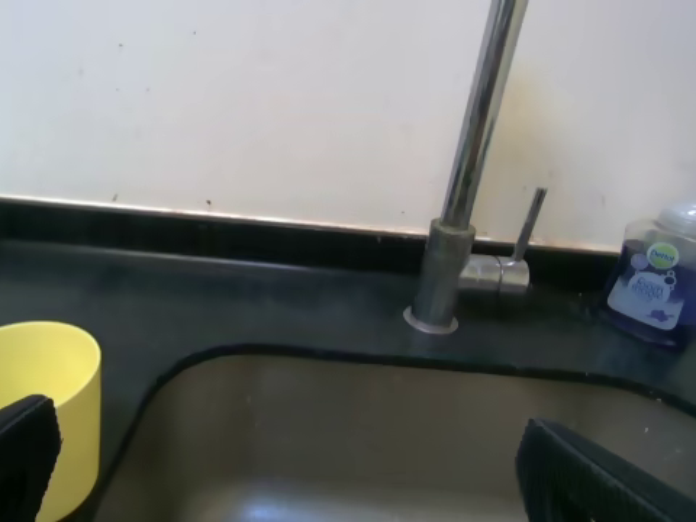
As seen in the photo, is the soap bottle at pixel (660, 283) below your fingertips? No.
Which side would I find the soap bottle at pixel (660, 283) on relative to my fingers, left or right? The answer is right.
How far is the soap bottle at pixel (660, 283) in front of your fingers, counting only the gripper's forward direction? Approximately 26.4 cm.
